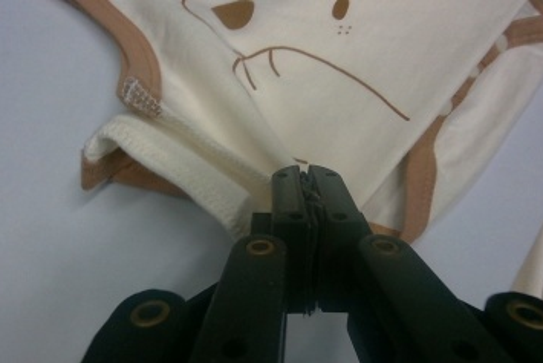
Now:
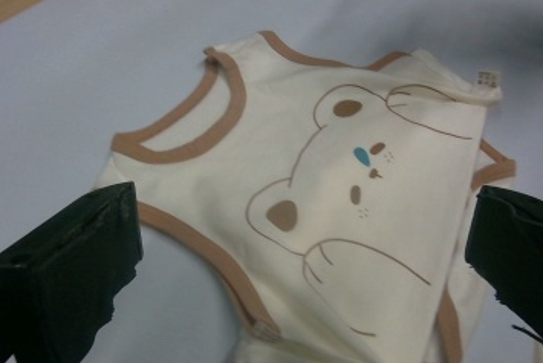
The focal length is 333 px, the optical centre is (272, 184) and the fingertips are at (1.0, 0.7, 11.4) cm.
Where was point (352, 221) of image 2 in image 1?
[326, 35]
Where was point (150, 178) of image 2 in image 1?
out of view
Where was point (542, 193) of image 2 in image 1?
out of view
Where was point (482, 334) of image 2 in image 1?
[462, 212]
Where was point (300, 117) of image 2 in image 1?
out of view
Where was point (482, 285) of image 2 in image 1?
[484, 150]
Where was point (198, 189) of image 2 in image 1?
out of view
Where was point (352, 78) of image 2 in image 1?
out of view
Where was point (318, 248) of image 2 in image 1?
[267, 54]
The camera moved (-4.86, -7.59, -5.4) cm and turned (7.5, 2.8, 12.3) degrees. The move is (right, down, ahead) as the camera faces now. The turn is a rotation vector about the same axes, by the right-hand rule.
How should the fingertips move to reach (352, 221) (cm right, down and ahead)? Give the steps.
In image 1: (326, 35)
Lens distortion: small
With the camera's turn undone = (326, 35) rotated by (-7.5, -2.8, -12.3) degrees = (281, 79)
Shift in y = 79 - 221 = -142 px
Pixels from centre = 79 - 184 = -105 px
Depth = (focal length * move down - pixels from centre * move ahead) / shift = (333 * (-7.59) - (-105) * (-5.4)) / (-142) = (-2527.47 - 567) / (-142) = -3094.47 / (-142) = 21.8 cm
Right of the camera = (x - centre x) * depth / focal length = (352 - 272) * 21.8 / 333 = 5.2 cm
Down from the camera = (y - centre y) * depth / focal length = (221 - 184) * 21.8 / 333 = 2.4 cm
From the fingertips = (right, down, depth) - fingertips = (5.2, 2.4, 21.8) - (1.0, 0.7, 11.4) = (4.2, 1.7, 10.4) cm
Would the fingertips close on that exact spot? no
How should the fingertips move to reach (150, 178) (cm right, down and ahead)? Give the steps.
In image 1: out of view, so can't triangulate
Estimated depth ~ 23.1 cm
Right of the camera = (x - centre x) * depth / focal length = (150 - 272) * 23.1 / 333 = -8.5 cm
Down from the camera = (y - centre y) * depth / focal length = (178 - 184) * 23.1 / 333 = -0.4 cm
From the fingertips = (right, down, depth) - fingertips = (-8.5, -0.4, 23.1) - (1.0, 0.7, 11.4) = (-9.5, -1.1, 11.7) cm
Would the fingertips close on that exact spot? no
